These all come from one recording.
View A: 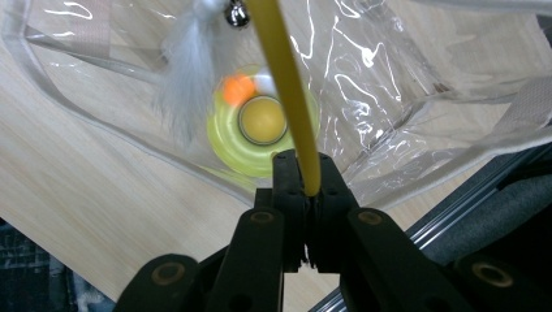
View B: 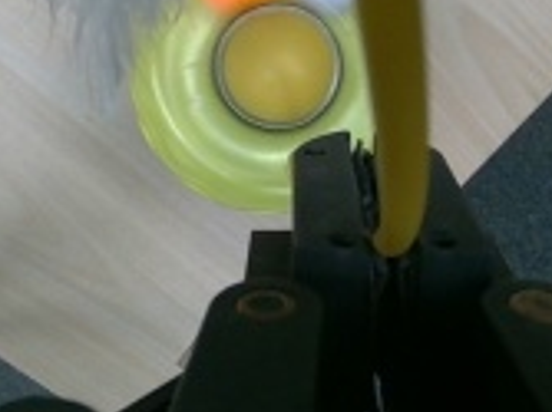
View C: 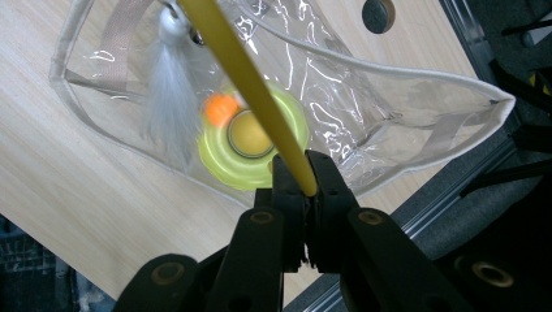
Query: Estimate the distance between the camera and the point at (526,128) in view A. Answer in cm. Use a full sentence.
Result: As far as I can tell, the point at (526,128) in view A is 15.8 cm from the camera.
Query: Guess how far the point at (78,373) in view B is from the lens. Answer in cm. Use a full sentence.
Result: Along the camera's viewing axis, the point at (78,373) in view B is 34.4 cm out.
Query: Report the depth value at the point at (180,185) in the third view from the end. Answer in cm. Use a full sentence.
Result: The point at (180,185) in the third view from the end appears at a camera distance of 31.5 cm.
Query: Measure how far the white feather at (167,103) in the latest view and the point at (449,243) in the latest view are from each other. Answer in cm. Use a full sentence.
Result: Between the white feather at (167,103) in the latest view and the point at (449,243) in the latest view, the distance is 139.7 cm.
